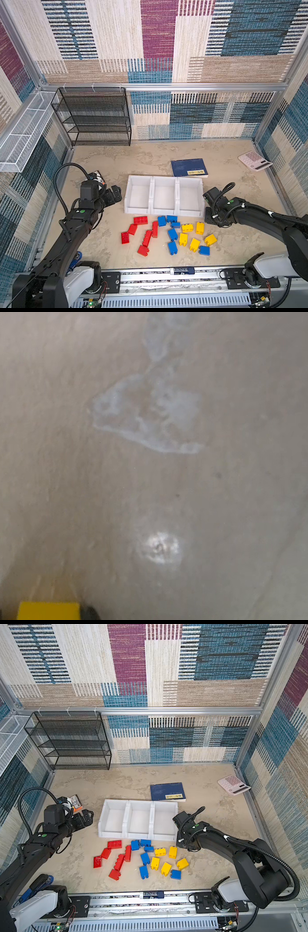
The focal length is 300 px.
How far does the camera sit from the spot at column 205, row 442? Report lengths in cm.
approximately 9.6 centimetres
distance from camera to the spot at column 129, row 466? Report lengths in cm.
approximately 9.1 centimetres
distance from camera to the spot at column 166, row 344? Report lengths in cm.
approximately 8.7 centimetres
Compute the depth of the spot at column 186, row 474 in camera coordinates. Report lengths in cm.
approximately 9.7 centimetres
What's the distance from my viewpoint to the spot at column 176, row 403? Report lengths in cm.
approximately 9.1 centimetres
Estimate depth: the spot at column 80, row 500. Report lengths in cm.
approximately 8.9 centimetres
What's the depth of the spot at column 253, row 489 in this frame? Report lengths in cm.
approximately 10.3 centimetres
